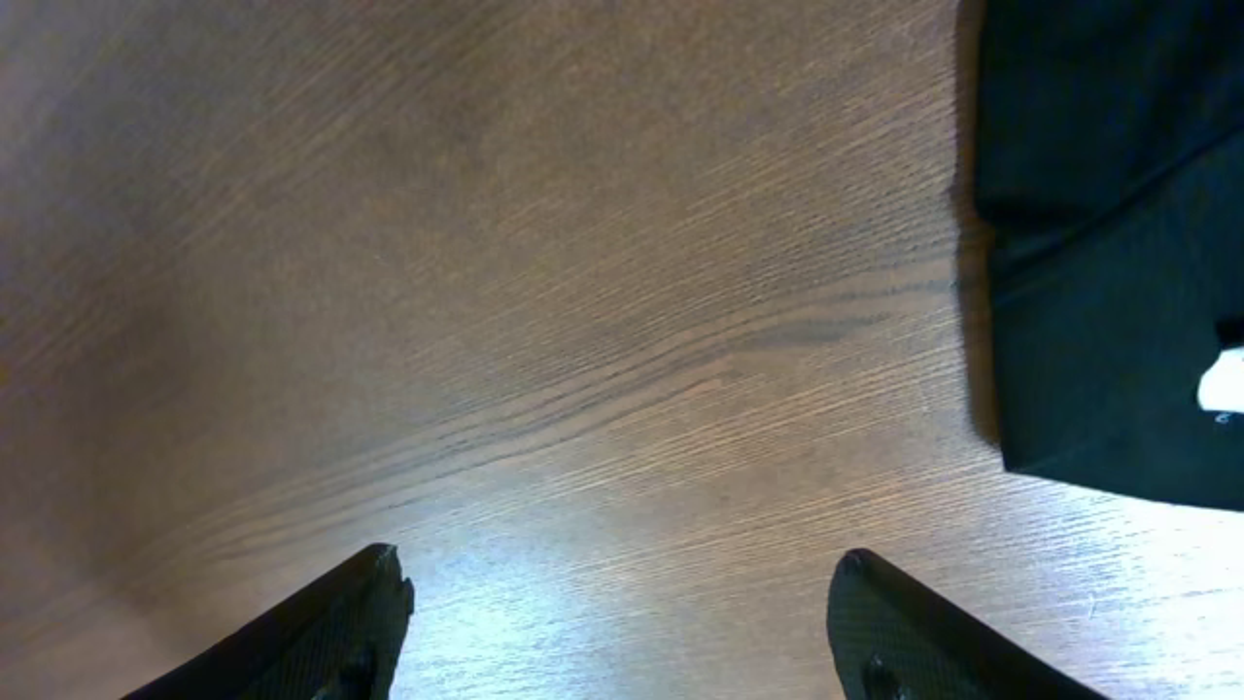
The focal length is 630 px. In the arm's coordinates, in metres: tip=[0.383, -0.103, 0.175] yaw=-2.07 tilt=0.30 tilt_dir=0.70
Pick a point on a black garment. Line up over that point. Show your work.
Black garment: pixel (1112, 74)
Where the gripper would land: (743, 300)
Gap right in the picture ≈ 0.108 m
Gap up in the picture ≈ 0.083 m
Picture right, in the arm's axes = (cos(yaw), sin(yaw)) = (cos(-2.07), sin(-2.07)) = (-0.479, -0.878)
Picture up, in the arm's axes = (-sin(yaw), cos(yaw)) = (0.878, -0.479)
Move = gap right · picture right + gap up · picture up = 0.108 · (-0.479, -0.878) + 0.083 · (0.878, -0.479) = (0.021, -0.135) m
New position = tip + move = (0.383, -0.103) + (0.021, -0.135) = (0.404, -0.238) m
Distance to move = √(0.021² + (-0.135)²) = 0.137 m
Lined up already (within 0.02 m)? 0.137 ≥ 0.02, so no
